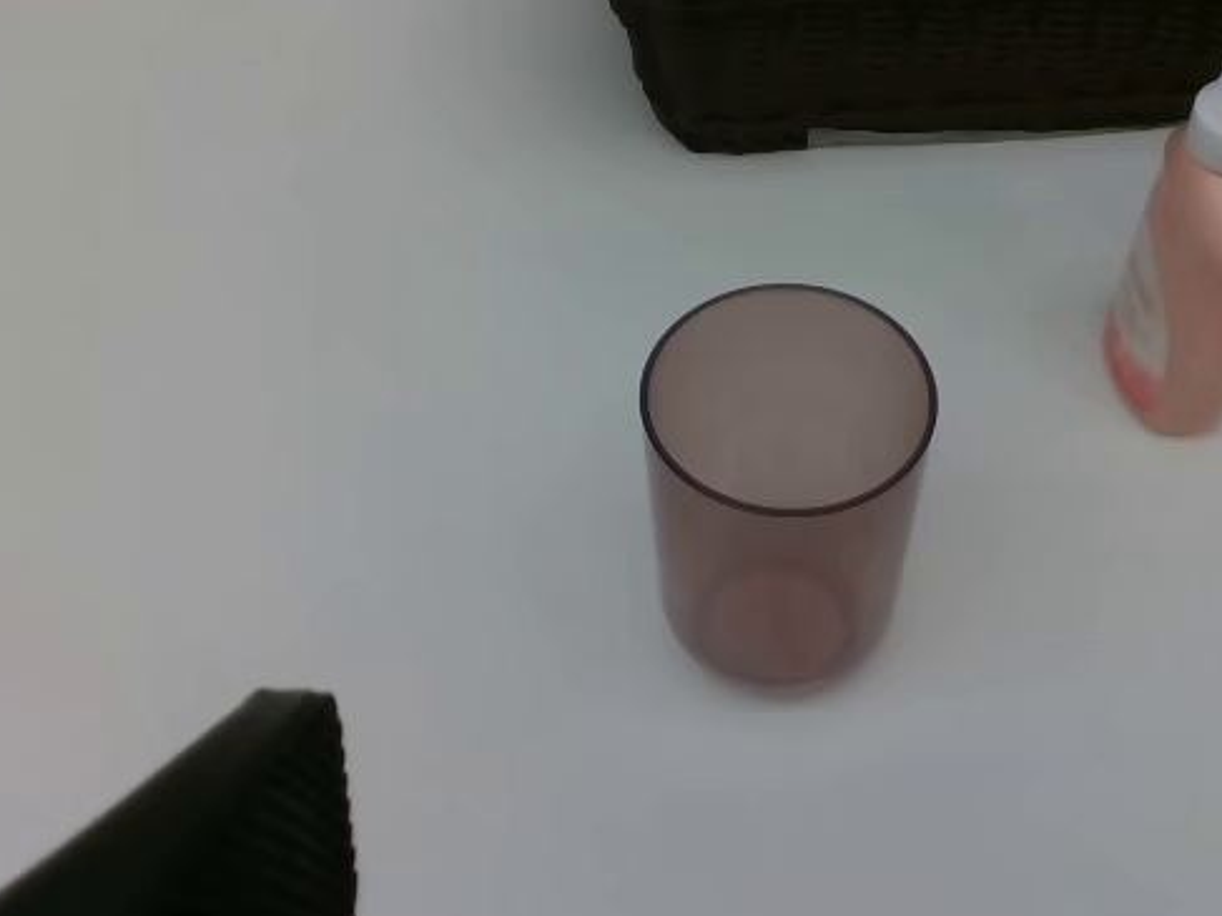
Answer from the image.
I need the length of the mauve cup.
104mm
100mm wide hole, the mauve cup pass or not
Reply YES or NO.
YES
